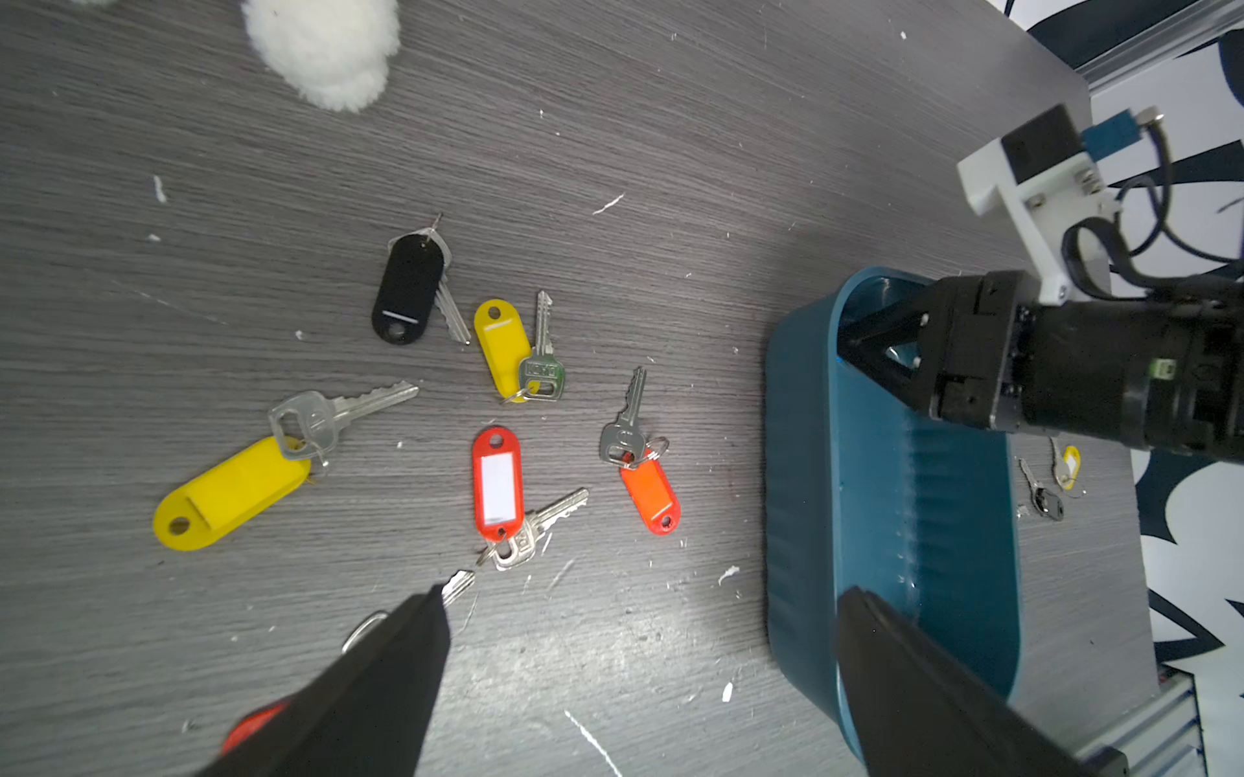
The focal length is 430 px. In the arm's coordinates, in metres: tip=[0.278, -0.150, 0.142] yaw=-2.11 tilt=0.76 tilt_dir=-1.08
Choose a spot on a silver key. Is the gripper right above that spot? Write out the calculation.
Silver key: at (624, 441)
Going straight down, the gripper lands at: (514, 531)
Error right in the image: about 0.058 m
Error up in the image: about 0.040 m
Image right, in the arm's axes = (cos(yaw), sin(yaw)) = (cos(-2.11), sin(-2.11)) = (-0.513, -0.858)
Image up, in the arm's axes = (-sin(yaw), cos(yaw)) = (0.858, -0.513)
Move = error right * image right + error up * image up = 0.058 * (-0.513, -0.858) + 0.040 * (0.858, -0.513) = (0.005, -0.070) m
Target = tip + move = (0.278, -0.150) + (0.005, -0.070) = (0.283, -0.220) m
Length of the move = sqrt(0.005^2 + (-0.070)^2) = 0.070 m
Lined up (within 0.02 m)? 0.070 >= 0.02, so no
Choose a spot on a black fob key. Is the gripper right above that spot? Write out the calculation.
Black fob key: at (416, 260)
Going straight down, the gripper lands at: (514, 531)
Error right in the image: about -0.050 m
Error up in the image: about 0.116 m
Image right, in the arm's axes = (cos(yaw), sin(yaw)) = (cos(-2.11), sin(-2.11)) = (-0.513, -0.858)
Image up, in the arm's axes = (-sin(yaw), cos(yaw)) = (0.858, -0.513)
Move = error right * image right + error up * image up = -0.050 * (-0.513, -0.858) + 0.116 * (0.858, -0.513) = (0.125, -0.017) m
Target = tip + move = (0.278, -0.150) + (0.125, -0.017) = (0.403, -0.167) m
Length of the move = sqrt(0.125^2 + (-0.017)^2) = 0.126 m
Lined up (within 0.02 m)? 0.126 >= 0.02, so no
